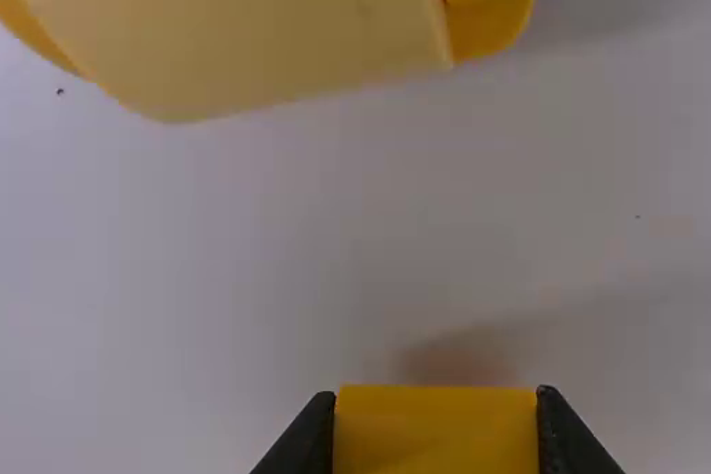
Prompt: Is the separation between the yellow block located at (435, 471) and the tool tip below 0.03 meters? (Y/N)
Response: Y

